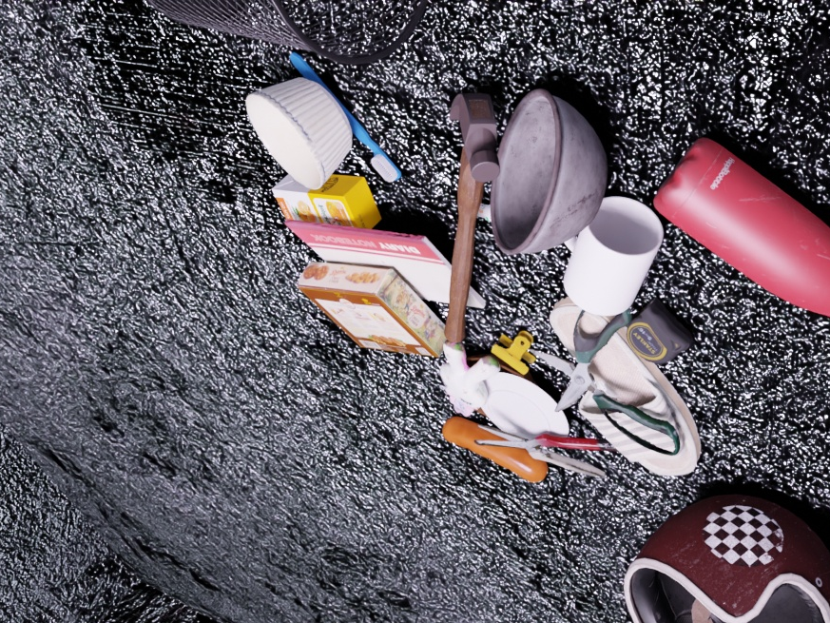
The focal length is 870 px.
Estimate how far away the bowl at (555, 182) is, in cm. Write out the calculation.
Opposite edges: (544, 89), (544, 250)
Real size parallel to the image plane ≈ 14.4 cm
Size in the image = 250 - 89 = 161 px
Distance from the camera = focal length * real size / size in the image = 870 * 14.4 / 161 = 77.8 cm
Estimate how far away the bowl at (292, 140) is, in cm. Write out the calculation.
Opposite edges: (250, 93), (327, 180)
Real size parallel to the image plane ≈ 12.2 cm
Size in the image = sqrt((327 - 250)^2 + (180 - 93)^2) = 116 px
Distance from the camera = focal length * real size / size in the image = 870 * 12.2 / 116 = 91.5 cm
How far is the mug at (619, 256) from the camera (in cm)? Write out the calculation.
Opposite edges: (638, 201), (584, 310)
Real size parallel to the image plane ≈ 11.8 cm
Size in the image = sqrt((638 - 584)^2 + (310 - 201)^2) = 122 px
Distance from the camera = focal length * real size / size in the image = 870 * 11.8 / 122 = 84.1 cm
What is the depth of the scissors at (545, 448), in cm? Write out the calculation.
Opposite edges: (476, 440), (606, 476)
Real size parallel to the image plane ≈ 17.3 cm
Size in the image = sqrt((606 - 476)^2 + (476 - 440)^2) = 135 px
Distance from the camera = focal length * real size / size in the image = 870 * 17.3 / 135 = 111.5 cm
